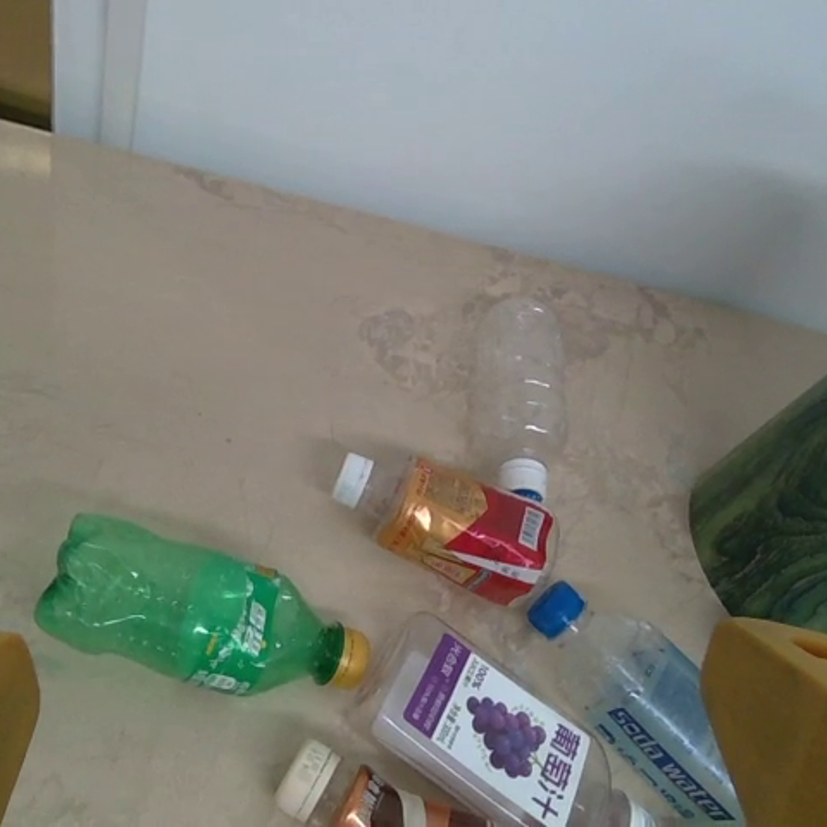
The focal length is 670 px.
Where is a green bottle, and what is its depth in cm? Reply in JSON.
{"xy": [209, 619], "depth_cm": 29.9}
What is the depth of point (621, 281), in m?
0.685
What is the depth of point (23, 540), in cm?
34.5
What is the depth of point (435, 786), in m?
0.344
